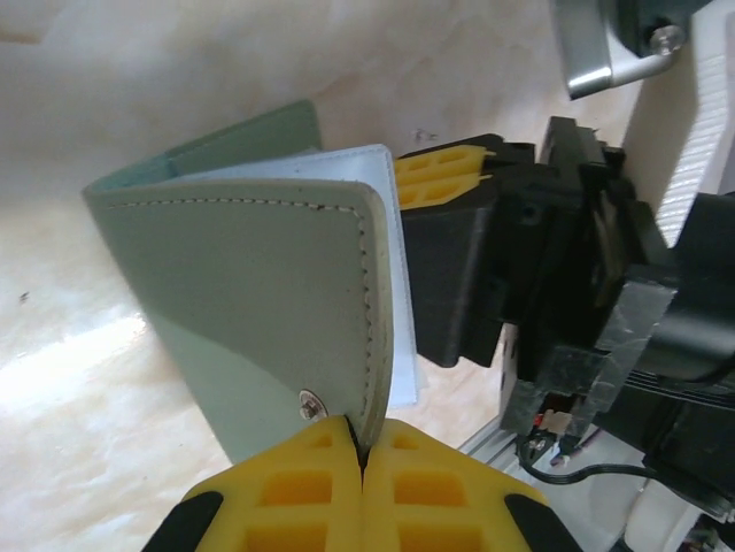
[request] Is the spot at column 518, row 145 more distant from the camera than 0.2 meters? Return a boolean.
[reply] false
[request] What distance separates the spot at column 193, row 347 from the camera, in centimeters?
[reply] 13.2 centimeters
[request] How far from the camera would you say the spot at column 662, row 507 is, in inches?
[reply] 27.1 inches
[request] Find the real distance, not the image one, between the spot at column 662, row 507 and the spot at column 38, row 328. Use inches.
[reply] 33.8 inches
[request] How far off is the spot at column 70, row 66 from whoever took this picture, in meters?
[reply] 0.114 meters
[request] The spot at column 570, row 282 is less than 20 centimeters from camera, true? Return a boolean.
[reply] true
